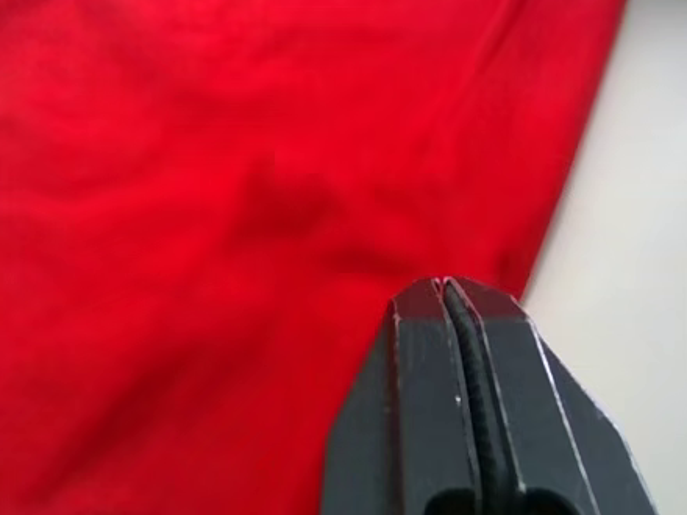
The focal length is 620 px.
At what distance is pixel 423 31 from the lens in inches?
9.28

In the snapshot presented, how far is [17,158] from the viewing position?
204mm

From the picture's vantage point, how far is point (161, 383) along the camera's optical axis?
14.4cm

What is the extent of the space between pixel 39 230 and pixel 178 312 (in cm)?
5.9

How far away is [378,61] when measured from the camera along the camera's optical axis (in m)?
0.225

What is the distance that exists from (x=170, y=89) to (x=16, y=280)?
87mm

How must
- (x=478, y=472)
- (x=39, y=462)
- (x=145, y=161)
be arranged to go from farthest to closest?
(x=145, y=161) → (x=39, y=462) → (x=478, y=472)

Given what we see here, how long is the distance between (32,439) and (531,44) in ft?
0.669

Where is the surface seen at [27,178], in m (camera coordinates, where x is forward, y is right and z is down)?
(0.198, -0.100, -0.025)

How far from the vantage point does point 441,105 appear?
0.206 meters

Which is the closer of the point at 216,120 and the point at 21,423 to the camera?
the point at 21,423

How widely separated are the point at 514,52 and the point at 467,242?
9.8 centimetres

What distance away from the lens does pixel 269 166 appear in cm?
18.8

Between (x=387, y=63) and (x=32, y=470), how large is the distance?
16.9cm

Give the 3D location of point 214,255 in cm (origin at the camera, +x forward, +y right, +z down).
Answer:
(16.9, -3.5, -0.1)

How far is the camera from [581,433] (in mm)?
60

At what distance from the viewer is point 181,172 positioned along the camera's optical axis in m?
0.194

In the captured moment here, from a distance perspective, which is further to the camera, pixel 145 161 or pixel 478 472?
pixel 145 161

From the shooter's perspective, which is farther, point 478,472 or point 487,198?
point 487,198

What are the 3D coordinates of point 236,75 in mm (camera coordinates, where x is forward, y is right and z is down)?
(227, -39, -67)

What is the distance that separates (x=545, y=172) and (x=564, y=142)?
0.017 m

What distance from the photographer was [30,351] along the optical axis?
0.510ft

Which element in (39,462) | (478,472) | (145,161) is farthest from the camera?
(145,161)
